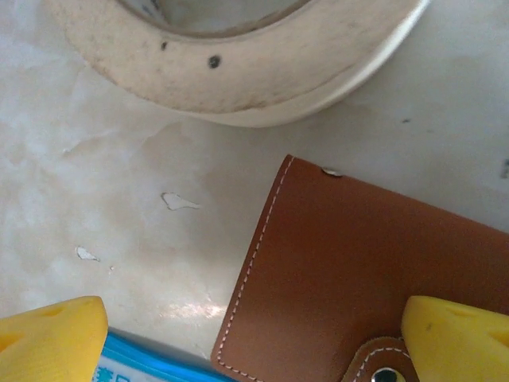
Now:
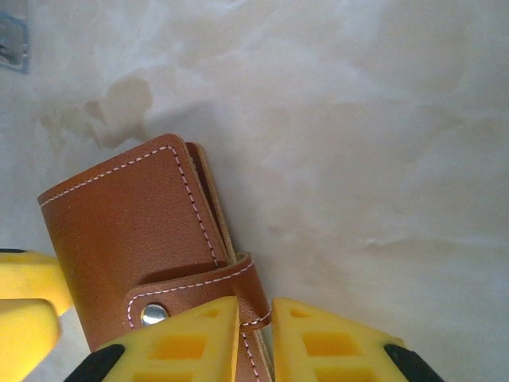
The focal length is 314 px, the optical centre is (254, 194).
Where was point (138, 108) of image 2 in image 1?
out of view
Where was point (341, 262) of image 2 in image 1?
[53, 169]
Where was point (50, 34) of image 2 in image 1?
out of view
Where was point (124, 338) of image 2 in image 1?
on the gripper
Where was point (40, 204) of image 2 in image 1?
out of view
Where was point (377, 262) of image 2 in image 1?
[70, 162]
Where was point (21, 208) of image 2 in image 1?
out of view
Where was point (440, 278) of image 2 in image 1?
[99, 160]
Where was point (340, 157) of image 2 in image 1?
[36, 101]
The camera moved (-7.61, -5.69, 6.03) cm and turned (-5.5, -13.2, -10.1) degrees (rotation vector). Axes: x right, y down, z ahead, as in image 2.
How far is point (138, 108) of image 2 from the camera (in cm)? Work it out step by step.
In image 1: out of view, so can't triangulate
Depth by eye: about 11.9 cm
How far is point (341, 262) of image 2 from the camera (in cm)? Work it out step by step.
In image 1: (53, 169)
Lens distortion: small
Corrected for the turn = (53, 169) rotated by (5.5, 13.2, 10.1) degrees = (150, 117)
Parallax in x = 150 - 341 = -191 px
Pixels from centre = 150 - 254 = -104 px
Depth = (focal length * move right - pixels from centre * move ahead) / parallax = (314 * (-7.61) - (-104) * 6.03) / (-191) = (-2389.54 - (-627.12)) / (-191) = -1762.42 / (-191) = 9.2 cm
